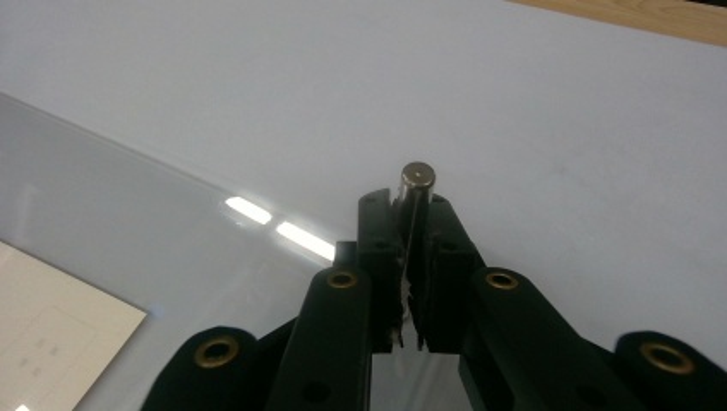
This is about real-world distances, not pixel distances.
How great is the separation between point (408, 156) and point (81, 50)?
0.218 meters

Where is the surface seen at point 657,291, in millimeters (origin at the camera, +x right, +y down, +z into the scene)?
(100, 29, 125)

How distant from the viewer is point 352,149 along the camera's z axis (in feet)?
0.554

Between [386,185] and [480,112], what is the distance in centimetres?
6.5

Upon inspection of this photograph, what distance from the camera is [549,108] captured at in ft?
0.593

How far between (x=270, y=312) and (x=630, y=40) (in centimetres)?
24.3

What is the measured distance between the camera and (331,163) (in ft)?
0.538

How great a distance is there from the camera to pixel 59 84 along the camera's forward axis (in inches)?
8.21

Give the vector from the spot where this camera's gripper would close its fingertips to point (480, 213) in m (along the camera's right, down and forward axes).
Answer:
(0.037, -0.003, 0.034)

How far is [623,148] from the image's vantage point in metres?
0.164

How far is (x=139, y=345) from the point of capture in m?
0.119

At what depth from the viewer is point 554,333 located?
2.31 inches

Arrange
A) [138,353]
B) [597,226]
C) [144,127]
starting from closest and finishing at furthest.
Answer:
1. [138,353]
2. [597,226]
3. [144,127]

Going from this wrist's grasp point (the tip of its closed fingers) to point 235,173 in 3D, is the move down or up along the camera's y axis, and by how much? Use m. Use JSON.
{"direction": "up", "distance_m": 0.020}

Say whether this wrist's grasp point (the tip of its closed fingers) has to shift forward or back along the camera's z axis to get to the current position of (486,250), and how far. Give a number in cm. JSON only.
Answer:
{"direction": "forward", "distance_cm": 2.4}

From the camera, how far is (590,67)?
199 mm

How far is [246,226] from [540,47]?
0.190 m

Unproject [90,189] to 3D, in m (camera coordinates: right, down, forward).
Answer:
(-0.118, -0.007, 0.160)

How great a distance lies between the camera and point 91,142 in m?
0.178

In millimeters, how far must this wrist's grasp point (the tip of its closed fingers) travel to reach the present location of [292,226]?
49

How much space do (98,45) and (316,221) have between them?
20.1 centimetres

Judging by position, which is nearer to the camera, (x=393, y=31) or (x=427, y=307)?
(x=427, y=307)

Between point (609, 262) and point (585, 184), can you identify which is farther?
point (585, 184)

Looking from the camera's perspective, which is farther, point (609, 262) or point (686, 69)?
point (686, 69)

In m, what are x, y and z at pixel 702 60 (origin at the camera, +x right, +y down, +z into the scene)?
(0.182, -0.077, 0.199)

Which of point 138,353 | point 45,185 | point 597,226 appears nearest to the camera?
point 138,353

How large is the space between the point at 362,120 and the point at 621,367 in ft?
0.478
